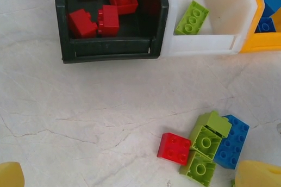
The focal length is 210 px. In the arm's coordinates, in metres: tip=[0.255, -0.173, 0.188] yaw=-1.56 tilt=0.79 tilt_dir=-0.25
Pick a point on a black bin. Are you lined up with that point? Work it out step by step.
Black bin: pixel (108, 51)
Where the gripper would land if lowered vertically: (92, 164)
Gap right in the picture ≈ 0.010 m
Gap up in the picture ≈ 0.129 m
Picture right, in the arm's axes = (cos(yaw), sin(yaw)) = (cos(-1.56), sin(-1.56)) = (0.011, -1.000)
Picture up, in the arm's axes = (-sin(yaw), cos(yaw)) = (1.000, 0.011)
Move = gap right * picture right + gap up * picture up = 0.010 * (0.011, -1.000) + 0.129 * (1.000, 0.011) = (0.129, -0.009) m
New position = tip + move = (0.255, -0.173) + (0.129, -0.009) = (0.384, -0.182) m
Distance to move = sqrt(0.129^2 + (-0.009)^2) = 0.129 m
Lined up (within 0.02 m)? 0.129 >= 0.02, so no
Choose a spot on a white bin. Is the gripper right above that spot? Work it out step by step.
White bin: pixel (228, 5)
Where the gripper would land if lowered vertically: (92, 164)
Gap right in the picture ≈ 0.178 m
Gap up in the picture ≈ 0.213 m
Picture right, in the arm's axes = (cos(yaw), sin(yaw)) = (cos(-1.56), sin(-1.56)) = (0.011, -1.000)
Picture up, in the arm's axes = (-sin(yaw), cos(yaw)) = (1.000, 0.011)
Move = gap right * picture right + gap up * picture up = 0.178 * (0.011, -1.000) + 0.213 * (1.000, 0.011) = (0.215, -0.176) m
New position = tip + move = (0.255, -0.173) + (0.215, -0.176) = (0.470, -0.349) m
Distance to move = sqrt(0.215^2 + (-0.176)^2) = 0.278 m
Lined up (within 0.02 m)? 0.278 >= 0.02, so no
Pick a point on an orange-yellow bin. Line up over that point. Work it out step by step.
Orange-yellow bin: pixel (277, 43)
Where the gripper would land if lowered vertically: (92, 164)
Gap right in the picture ≈ 0.262 m
Gap up in the picture ≈ 0.168 m
Picture right, in the arm's axes = (cos(yaw), sin(yaw)) = (cos(-1.56), sin(-1.56)) = (0.011, -1.000)
Picture up, in the arm's axes = (-sin(yaw), cos(yaw)) = (1.000, 0.011)
Move = gap right * picture right + gap up * picture up = 0.262 * (0.011, -1.000) + 0.168 * (1.000, 0.011) = (0.171, -0.260) m
New position = tip + move = (0.255, -0.173) + (0.171, -0.260) = (0.426, -0.433) m
Distance to move = sqrt(0.171^2 + (-0.260)^2) = 0.311 m
Already lined up (within 0.02 m)? 0.311 >= 0.02, so no
